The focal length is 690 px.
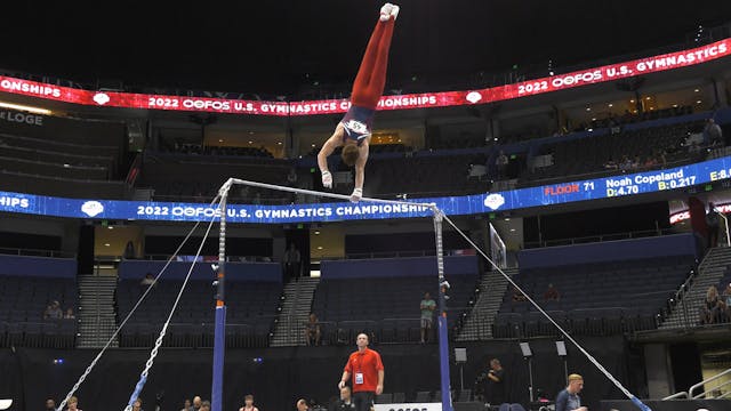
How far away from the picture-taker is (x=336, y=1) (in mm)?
31422

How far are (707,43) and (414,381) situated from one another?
1899cm

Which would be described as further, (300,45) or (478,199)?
(300,45)

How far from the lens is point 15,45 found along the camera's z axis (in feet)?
105

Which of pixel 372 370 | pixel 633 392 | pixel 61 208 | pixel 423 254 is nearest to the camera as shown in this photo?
pixel 372 370

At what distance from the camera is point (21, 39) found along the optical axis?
31.8 meters

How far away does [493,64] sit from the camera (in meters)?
35.7

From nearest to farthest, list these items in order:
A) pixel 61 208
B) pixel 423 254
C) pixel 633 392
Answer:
pixel 633 392 < pixel 61 208 < pixel 423 254

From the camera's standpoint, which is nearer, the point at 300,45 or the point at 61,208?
the point at 61,208

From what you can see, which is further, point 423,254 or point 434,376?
point 423,254

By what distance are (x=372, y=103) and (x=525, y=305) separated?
16.6 metres

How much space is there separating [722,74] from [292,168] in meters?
20.2

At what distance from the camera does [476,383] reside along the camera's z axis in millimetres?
20891

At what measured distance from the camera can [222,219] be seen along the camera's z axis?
11.0m

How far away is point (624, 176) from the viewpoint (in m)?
27.0

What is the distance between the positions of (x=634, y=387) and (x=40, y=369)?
704 inches

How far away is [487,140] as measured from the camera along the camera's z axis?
33.7 metres

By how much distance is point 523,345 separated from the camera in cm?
1948

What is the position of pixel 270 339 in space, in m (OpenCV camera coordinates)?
(-3.30, 4.64, 23.78)

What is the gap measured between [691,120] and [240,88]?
22125mm

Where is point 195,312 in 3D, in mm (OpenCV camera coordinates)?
(-6451, 4062, 26141)

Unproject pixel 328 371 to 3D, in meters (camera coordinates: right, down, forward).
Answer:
(-1.20, 5.37, 22.20)

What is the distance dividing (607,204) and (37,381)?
2283 centimetres
